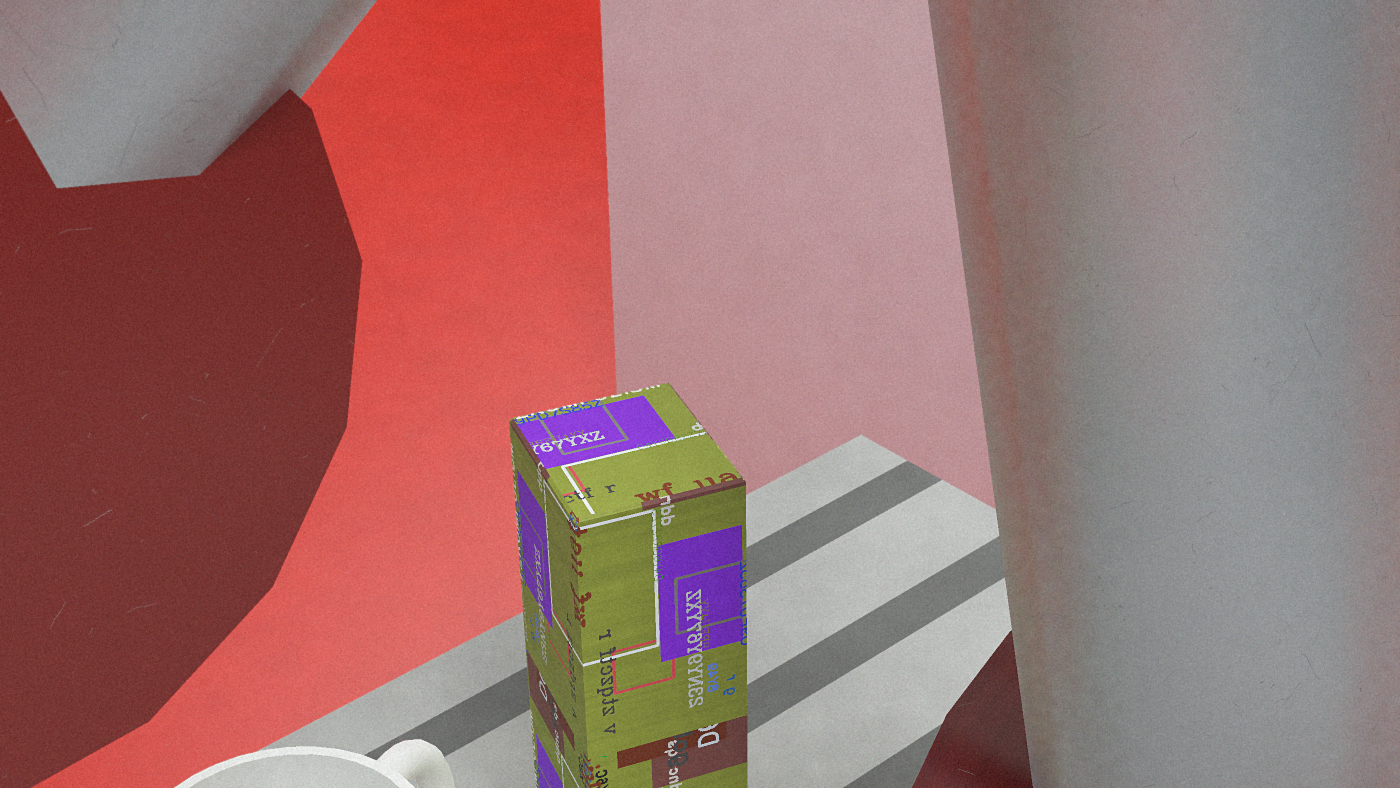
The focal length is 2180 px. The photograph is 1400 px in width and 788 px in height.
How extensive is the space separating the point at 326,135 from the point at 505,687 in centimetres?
241.3

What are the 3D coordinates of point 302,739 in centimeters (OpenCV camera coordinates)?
(-12.8, 11.2, 70.3)

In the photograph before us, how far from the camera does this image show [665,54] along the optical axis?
203.2cm

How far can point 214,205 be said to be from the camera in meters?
0.24

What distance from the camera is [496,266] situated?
2710 millimetres

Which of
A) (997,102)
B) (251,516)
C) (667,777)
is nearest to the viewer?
(251,516)

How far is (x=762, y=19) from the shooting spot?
1.91 m

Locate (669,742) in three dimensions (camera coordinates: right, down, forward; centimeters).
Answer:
(-0.7, 8.3, 52.0)

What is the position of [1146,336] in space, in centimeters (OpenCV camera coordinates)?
(6.1, -0.8, 29.8)

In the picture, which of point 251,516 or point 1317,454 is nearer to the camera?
point 251,516

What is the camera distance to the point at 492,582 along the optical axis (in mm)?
2149

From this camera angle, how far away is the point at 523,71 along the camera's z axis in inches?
127.12

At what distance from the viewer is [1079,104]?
275 mm

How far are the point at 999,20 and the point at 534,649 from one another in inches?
11.69

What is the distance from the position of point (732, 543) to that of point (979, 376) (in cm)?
16.3

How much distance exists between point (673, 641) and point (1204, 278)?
24.1cm

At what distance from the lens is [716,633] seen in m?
0.51

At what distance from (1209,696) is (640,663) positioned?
18.6cm

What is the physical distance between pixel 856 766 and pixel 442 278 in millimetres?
2048

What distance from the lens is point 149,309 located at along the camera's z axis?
0.24 m

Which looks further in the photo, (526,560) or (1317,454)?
(526,560)

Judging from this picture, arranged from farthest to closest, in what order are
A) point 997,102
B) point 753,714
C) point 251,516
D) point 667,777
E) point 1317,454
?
1. point 753,714
2. point 667,777
3. point 1317,454
4. point 997,102
5. point 251,516

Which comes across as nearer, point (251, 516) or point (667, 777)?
point (251, 516)
